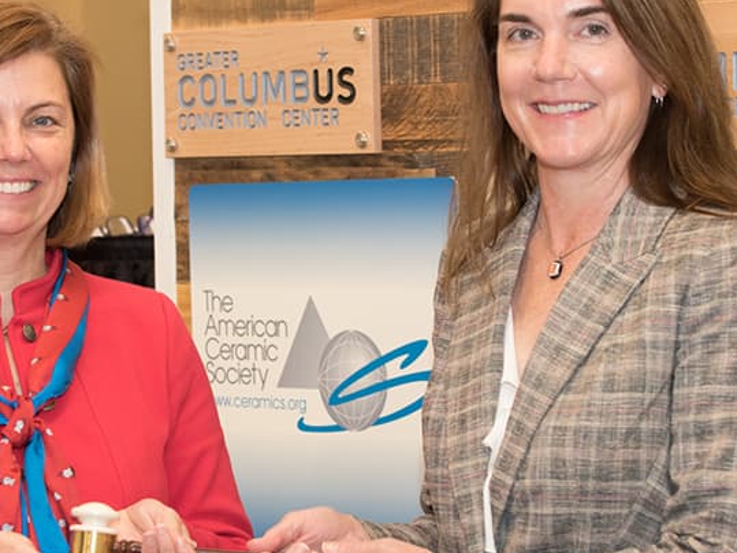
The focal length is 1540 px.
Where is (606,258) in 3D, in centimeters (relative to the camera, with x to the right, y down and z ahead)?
(27, -2, 177)

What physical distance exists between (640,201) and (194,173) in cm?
120

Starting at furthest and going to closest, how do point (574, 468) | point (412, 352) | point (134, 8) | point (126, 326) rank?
point (134, 8) → point (412, 352) → point (126, 326) → point (574, 468)

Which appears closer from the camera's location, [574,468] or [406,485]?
[574,468]

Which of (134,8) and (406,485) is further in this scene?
(134,8)

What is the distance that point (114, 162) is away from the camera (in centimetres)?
694

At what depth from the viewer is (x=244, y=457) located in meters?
2.76

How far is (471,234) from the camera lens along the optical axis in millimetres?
2030

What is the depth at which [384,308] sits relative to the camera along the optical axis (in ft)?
8.71

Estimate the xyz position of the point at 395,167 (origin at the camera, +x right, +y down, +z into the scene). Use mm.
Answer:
(47, -187, 2663)

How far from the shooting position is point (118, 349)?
2062mm

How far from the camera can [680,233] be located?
1736 mm

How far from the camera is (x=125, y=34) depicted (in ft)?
22.6

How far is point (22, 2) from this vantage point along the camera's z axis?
2073mm

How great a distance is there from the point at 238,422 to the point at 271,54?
0.66 meters

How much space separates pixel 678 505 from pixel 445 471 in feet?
1.05

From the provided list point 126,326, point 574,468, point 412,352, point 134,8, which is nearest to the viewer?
point 574,468

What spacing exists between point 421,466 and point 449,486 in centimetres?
79

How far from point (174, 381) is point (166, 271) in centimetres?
76

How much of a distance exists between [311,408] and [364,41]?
2.11 feet

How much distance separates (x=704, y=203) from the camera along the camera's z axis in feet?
5.79

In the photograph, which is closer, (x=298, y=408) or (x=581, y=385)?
(x=581, y=385)

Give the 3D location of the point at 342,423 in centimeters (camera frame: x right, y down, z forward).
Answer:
(-5, 26, 269)
